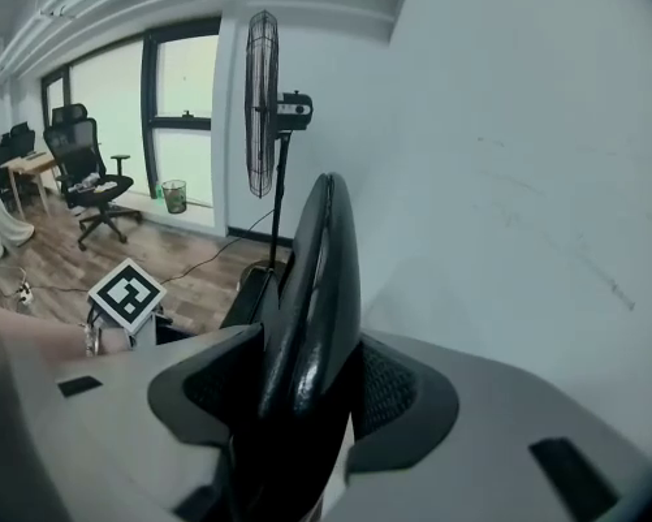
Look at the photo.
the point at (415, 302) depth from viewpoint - 400 millimetres
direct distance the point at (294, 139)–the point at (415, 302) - 1177 millimetres
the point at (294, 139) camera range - 1107 millimetres
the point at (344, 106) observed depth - 976 millimetres
